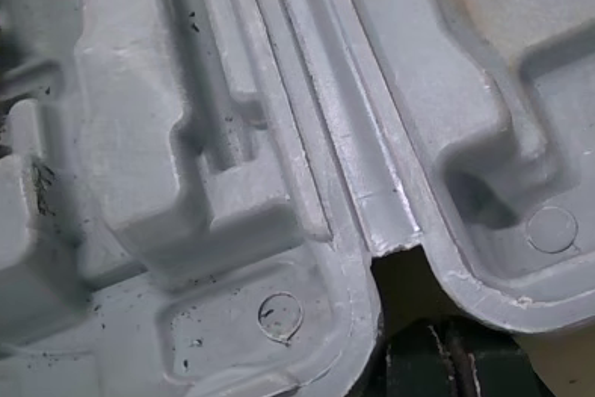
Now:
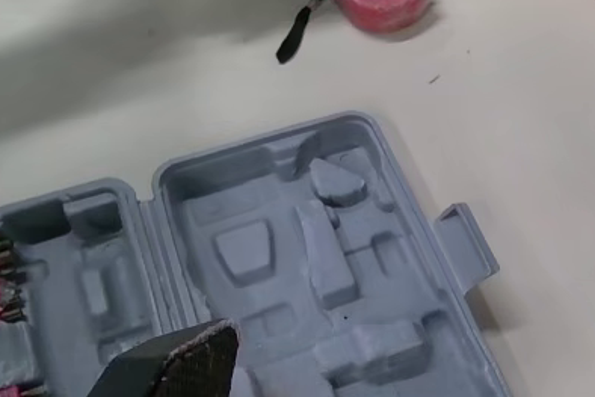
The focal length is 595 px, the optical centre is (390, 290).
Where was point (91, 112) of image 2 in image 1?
out of view
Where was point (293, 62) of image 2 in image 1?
out of view
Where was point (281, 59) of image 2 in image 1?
out of view
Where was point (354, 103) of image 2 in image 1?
out of view
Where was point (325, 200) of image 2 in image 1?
out of view
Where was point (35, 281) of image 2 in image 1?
out of view
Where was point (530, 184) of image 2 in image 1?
out of view
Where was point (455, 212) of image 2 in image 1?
out of view
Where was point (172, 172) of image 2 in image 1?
out of view
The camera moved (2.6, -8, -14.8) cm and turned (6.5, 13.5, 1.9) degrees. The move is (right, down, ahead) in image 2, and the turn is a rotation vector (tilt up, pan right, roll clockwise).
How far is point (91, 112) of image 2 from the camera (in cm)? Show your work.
Same point in image 1: out of view, so can't triangulate
Depth ≈ 33.8 cm
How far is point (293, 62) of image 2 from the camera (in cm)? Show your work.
Same point in image 1: out of view, so can't triangulate
Depth ≈ 36.4 cm
